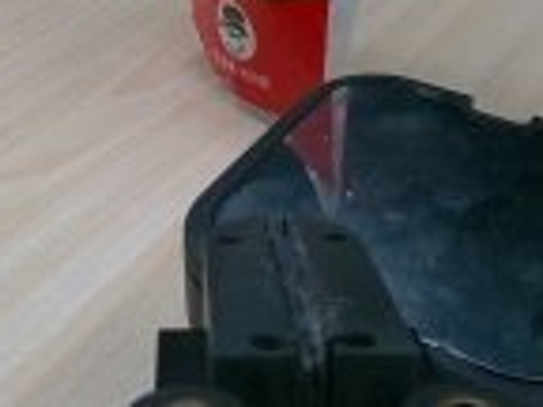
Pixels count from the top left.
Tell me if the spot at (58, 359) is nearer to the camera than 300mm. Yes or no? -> yes
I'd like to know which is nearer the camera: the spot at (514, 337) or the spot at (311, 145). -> the spot at (514, 337)
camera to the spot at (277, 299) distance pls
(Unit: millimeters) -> 89mm
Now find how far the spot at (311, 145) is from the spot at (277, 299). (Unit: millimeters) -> 66mm
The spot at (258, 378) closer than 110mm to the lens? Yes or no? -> yes
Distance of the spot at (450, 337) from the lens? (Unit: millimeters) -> 99mm
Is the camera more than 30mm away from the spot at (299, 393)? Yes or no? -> yes
